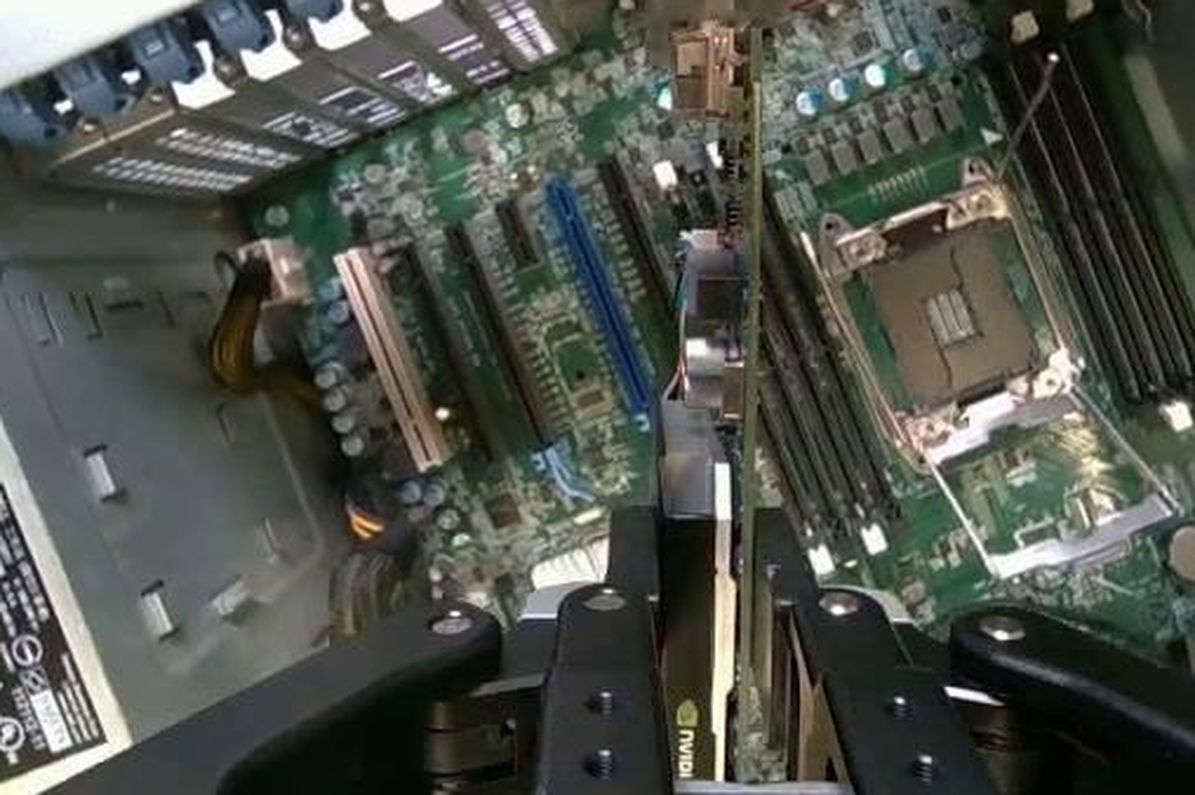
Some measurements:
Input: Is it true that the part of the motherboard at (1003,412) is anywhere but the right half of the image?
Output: no
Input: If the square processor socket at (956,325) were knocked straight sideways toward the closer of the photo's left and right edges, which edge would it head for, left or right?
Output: right
